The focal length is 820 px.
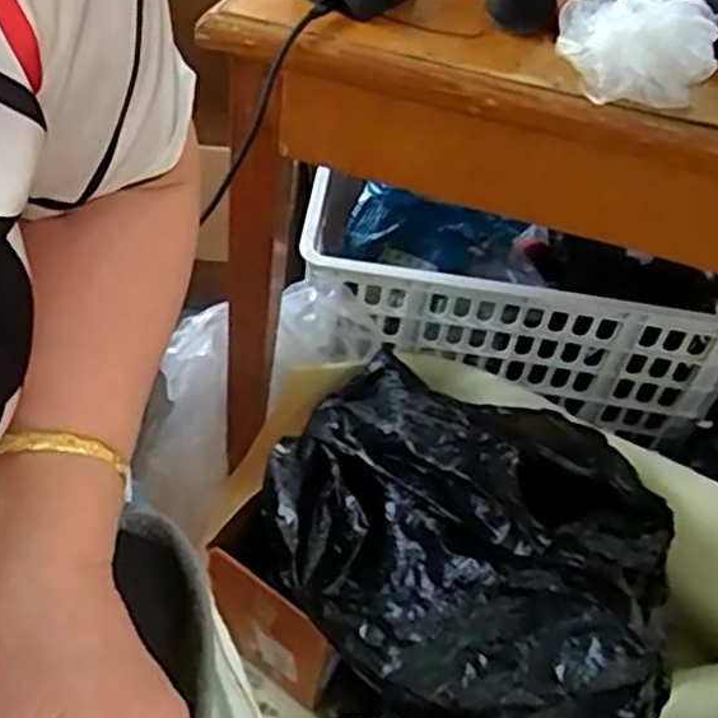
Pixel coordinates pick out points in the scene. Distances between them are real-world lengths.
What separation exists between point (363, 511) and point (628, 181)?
37.0cm

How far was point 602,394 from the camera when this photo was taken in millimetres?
987

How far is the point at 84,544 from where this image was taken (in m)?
0.304

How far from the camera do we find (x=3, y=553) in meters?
0.292

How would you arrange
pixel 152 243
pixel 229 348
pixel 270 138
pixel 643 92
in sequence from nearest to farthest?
1. pixel 152 243
2. pixel 643 92
3. pixel 270 138
4. pixel 229 348

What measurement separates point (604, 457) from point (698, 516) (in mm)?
110

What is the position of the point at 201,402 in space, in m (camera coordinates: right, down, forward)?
(-0.166, 0.043, 0.867)

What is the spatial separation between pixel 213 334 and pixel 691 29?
1.685 feet

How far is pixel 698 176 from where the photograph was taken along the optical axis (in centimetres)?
54.5

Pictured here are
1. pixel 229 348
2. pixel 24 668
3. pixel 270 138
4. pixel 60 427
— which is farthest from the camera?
pixel 229 348

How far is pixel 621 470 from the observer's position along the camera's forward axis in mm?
798

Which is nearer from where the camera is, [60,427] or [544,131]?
[60,427]

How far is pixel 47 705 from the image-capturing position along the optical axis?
0.273m

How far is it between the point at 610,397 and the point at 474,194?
44.0 centimetres

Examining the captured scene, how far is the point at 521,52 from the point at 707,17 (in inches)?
4.74

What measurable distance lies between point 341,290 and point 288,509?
0.262m

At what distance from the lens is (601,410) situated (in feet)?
3.296

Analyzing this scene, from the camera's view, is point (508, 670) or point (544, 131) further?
point (508, 670)

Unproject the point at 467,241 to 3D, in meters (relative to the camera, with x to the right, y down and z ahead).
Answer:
(0.122, -0.136, 0.927)

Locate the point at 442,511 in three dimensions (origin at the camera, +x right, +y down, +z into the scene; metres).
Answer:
(0.070, 0.126, 0.737)

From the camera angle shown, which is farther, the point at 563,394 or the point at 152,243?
the point at 563,394

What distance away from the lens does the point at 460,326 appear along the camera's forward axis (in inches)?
36.63

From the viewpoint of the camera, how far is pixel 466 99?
1.814 feet
